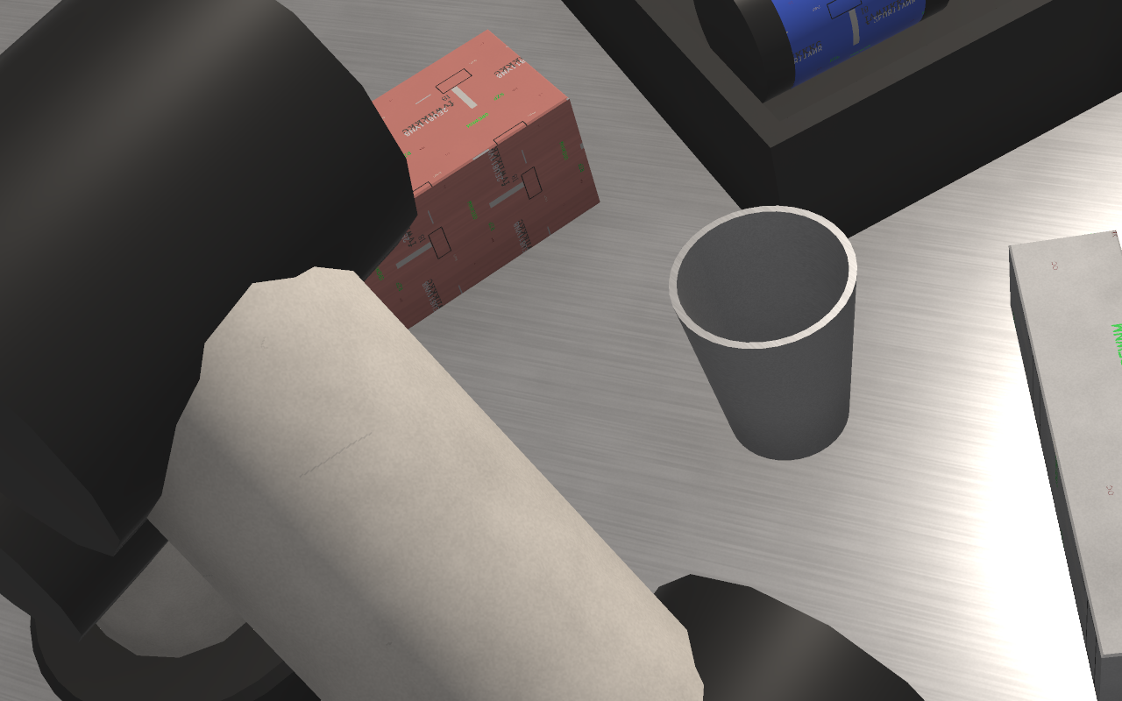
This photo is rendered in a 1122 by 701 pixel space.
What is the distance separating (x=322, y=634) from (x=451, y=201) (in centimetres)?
36.2

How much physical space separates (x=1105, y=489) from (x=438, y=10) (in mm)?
472

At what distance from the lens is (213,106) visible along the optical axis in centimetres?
38.8

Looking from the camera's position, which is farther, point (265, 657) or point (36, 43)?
point (265, 657)

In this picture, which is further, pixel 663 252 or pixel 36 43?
pixel 663 252

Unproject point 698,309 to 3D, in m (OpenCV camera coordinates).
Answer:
(0.054, -0.016, 0.658)

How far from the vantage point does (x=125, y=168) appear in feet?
1.236

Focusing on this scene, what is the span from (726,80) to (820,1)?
7.7 centimetres

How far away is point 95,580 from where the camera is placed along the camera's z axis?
1.814 ft

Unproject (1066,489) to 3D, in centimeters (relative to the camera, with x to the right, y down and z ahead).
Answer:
(17.9, 4.9, 59.7)

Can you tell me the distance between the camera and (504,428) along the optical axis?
0.721m

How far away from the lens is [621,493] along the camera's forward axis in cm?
68.7

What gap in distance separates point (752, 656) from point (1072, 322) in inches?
10.95

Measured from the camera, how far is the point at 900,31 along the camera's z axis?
79.7 cm

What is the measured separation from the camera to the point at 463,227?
29.57 inches

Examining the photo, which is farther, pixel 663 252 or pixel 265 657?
pixel 663 252

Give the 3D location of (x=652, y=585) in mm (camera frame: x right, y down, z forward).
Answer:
(36, 92, 656)

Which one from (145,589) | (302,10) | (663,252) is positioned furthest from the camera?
(302,10)

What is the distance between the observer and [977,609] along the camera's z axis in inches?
24.37

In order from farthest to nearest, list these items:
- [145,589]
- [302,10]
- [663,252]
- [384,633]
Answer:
[302,10], [663,252], [145,589], [384,633]

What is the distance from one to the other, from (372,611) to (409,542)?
0.018m

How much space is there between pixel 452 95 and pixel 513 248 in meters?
0.075

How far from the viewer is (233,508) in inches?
15.53
